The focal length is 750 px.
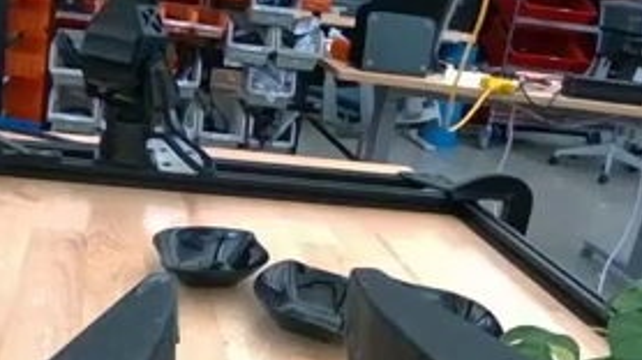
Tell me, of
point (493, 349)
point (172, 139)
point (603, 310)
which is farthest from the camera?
point (172, 139)

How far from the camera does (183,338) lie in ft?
1.601

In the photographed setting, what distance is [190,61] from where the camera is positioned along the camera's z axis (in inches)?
91.83

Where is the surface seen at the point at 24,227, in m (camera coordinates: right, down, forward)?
(-0.251, 0.040, 0.603)

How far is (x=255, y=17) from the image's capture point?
225.4 centimetres

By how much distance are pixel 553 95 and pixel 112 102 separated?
6.779 feet

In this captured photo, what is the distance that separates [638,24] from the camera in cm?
373.5

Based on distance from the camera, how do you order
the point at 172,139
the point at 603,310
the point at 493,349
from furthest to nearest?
the point at 172,139 → the point at 603,310 → the point at 493,349

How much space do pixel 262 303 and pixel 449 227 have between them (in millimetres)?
332

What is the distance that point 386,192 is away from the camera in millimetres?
838

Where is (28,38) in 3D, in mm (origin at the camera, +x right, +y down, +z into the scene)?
(-1036, -506, 2520)

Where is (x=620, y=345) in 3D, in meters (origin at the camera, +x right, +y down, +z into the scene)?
(0.148, 0.084, 0.412)

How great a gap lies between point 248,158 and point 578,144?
382.0cm

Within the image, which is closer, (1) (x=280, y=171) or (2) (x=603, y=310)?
(2) (x=603, y=310)

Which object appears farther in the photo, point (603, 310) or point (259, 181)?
point (259, 181)

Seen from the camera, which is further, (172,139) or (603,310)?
(172,139)

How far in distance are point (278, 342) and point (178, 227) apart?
0.153 metres

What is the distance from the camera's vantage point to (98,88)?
734 mm

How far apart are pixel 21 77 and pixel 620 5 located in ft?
9.054

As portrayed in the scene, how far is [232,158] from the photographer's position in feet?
2.831

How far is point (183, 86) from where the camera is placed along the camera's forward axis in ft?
7.612

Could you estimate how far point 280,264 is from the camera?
0.555 m

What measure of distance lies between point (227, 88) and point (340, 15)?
0.519 metres
